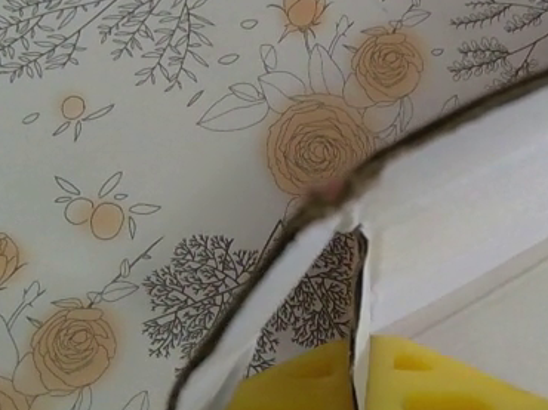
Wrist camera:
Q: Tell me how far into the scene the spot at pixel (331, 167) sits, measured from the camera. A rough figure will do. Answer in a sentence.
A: Relative to the camera, the spot at pixel (331, 167) sits at a depth of 0.21 m.
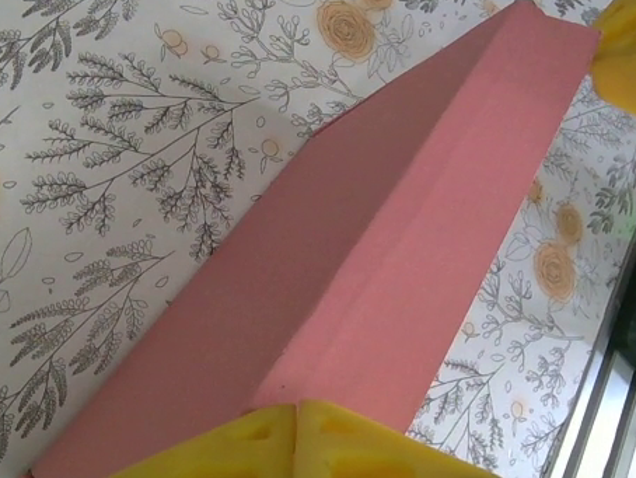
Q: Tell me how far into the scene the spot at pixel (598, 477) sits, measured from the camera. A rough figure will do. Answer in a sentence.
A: Relative to the camera, the spot at pixel (598, 477) sits at a depth of 0.34 m.
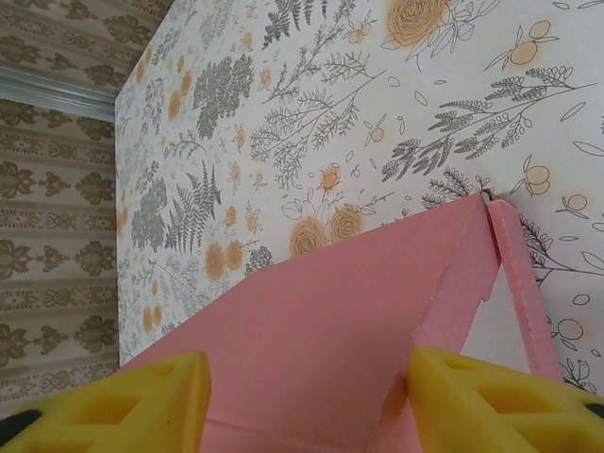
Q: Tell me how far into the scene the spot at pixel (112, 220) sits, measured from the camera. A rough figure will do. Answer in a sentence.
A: Relative to the camera, the spot at pixel (112, 220) sits at a depth of 0.74 m.
